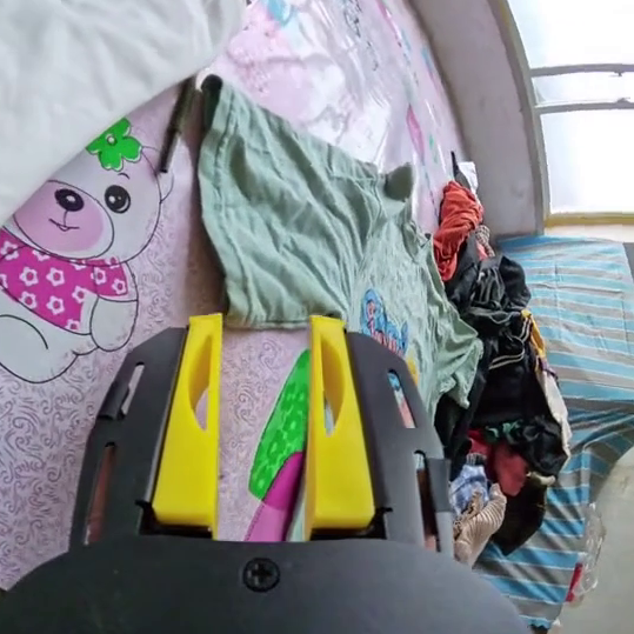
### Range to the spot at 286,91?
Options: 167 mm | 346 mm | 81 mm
346 mm

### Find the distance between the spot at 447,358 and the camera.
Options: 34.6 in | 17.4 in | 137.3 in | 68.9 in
34.6 in

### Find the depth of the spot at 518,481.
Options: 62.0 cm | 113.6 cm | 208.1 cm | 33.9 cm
113.6 cm

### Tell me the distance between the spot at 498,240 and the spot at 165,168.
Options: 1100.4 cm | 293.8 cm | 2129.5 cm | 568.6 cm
293.8 cm

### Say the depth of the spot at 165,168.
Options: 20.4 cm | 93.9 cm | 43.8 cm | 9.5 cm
20.4 cm

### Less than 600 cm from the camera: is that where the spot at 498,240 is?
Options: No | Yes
Yes

